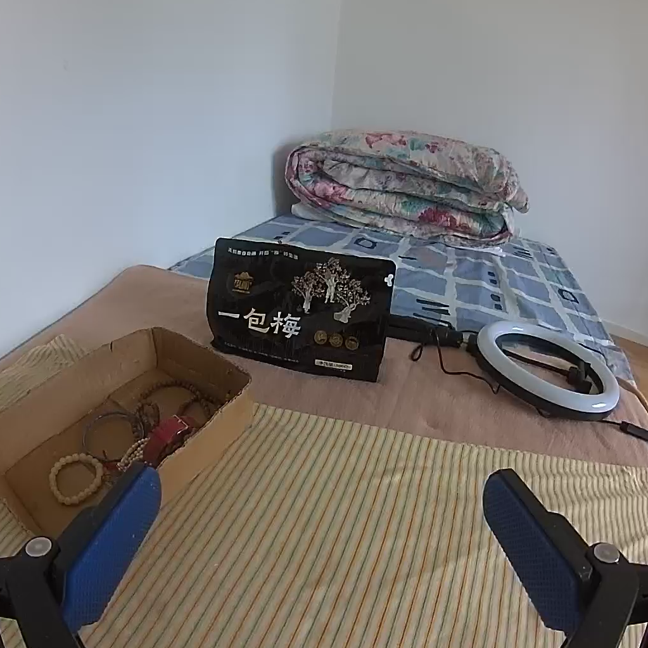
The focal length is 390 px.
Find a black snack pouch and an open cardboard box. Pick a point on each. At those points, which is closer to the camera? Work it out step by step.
Black snack pouch: pixel (303, 317), depth ~ 48.8 cm
Open cardboard box: pixel (213, 368), depth ~ 41.4 cm
Comparison: 41.4 < 48.8
Answer: open cardboard box
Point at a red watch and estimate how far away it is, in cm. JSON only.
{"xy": [166, 435], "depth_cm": 31.1}
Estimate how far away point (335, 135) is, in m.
1.063
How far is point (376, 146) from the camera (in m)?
1.028
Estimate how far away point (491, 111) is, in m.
1.224
